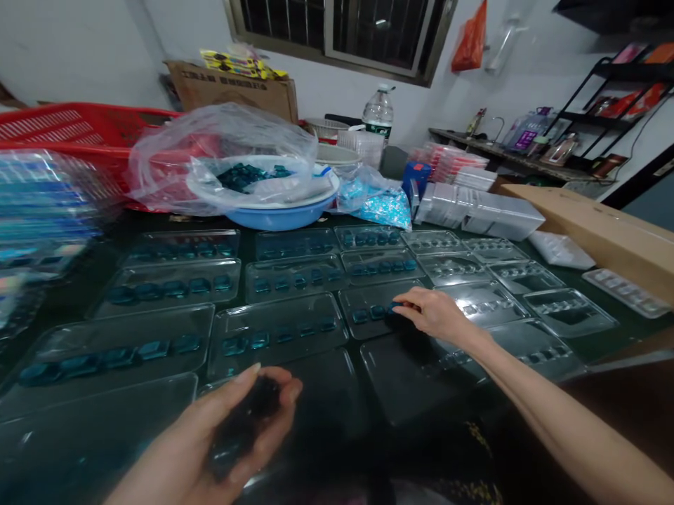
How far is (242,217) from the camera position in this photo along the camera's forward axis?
50.7 cm

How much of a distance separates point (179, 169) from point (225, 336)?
0.330 m

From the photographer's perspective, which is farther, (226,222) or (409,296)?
(226,222)

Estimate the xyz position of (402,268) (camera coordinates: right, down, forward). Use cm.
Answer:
(13.0, 4.2, 42.8)

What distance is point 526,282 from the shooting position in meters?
0.397

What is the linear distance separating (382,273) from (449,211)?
0.309m

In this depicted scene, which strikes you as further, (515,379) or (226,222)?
(226,222)

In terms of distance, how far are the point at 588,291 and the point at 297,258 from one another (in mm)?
628

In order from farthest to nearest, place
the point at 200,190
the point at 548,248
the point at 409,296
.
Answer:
the point at 548,248 → the point at 200,190 → the point at 409,296

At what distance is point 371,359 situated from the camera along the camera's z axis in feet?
0.937

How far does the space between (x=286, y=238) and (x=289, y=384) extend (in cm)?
36.7

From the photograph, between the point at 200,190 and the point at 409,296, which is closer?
the point at 409,296

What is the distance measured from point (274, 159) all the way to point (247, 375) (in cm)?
55.1

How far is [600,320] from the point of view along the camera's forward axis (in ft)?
1.056

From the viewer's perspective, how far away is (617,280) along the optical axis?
40.0cm

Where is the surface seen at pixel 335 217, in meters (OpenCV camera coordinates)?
(0.000, -0.124, 0.598)

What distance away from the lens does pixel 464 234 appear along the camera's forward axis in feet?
1.865

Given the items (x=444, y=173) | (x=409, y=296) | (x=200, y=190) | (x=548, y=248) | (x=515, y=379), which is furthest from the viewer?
(x=444, y=173)

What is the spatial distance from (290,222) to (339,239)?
0.116m

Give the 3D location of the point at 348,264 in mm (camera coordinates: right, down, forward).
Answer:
(24, 32, 433)

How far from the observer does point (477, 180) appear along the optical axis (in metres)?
0.587

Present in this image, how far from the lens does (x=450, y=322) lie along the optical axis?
0.242 metres

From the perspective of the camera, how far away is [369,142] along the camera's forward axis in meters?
0.805
